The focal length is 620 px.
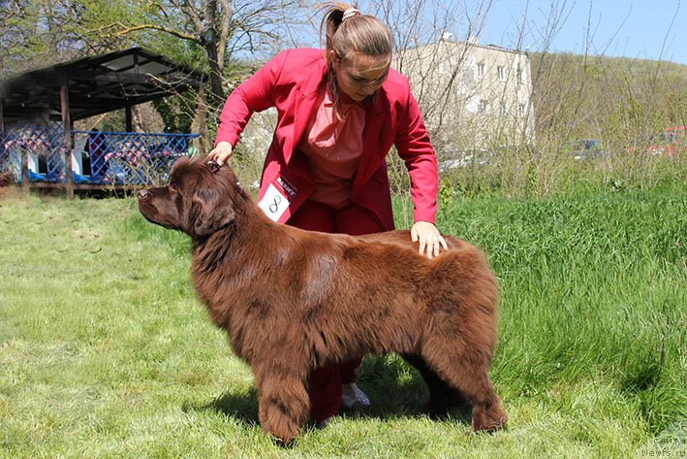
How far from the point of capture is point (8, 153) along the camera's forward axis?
18344 millimetres

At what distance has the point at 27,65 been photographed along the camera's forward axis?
19.8 meters

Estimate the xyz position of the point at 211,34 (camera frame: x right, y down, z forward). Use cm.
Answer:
(-434, -641, 2055)

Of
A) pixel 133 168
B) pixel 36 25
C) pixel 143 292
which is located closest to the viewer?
pixel 143 292

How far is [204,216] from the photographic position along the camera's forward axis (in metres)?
3.50

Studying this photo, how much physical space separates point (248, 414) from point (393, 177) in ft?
20.5

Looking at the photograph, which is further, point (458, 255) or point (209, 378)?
point (209, 378)

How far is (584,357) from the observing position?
4246 mm

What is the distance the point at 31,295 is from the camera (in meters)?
7.44

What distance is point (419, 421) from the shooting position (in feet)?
13.2

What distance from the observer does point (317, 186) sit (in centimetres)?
420

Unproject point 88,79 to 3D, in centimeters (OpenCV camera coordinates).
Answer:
(-732, -431, 1794)

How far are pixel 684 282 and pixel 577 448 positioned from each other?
2.07 meters

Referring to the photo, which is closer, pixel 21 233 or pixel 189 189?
pixel 189 189

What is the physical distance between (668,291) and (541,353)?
3.65ft

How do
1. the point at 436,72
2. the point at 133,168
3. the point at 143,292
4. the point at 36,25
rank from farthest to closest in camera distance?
1. the point at 36,25
2. the point at 133,168
3. the point at 436,72
4. the point at 143,292

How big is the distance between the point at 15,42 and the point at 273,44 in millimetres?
12585

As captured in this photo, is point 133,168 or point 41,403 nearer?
point 41,403

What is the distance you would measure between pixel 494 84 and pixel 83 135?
12.7m

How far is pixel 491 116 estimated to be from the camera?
11617 millimetres

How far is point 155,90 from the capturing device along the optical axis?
20.1 meters

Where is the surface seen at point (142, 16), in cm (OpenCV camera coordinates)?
(-714, -758, 2222)

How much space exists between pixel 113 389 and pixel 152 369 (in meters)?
0.41
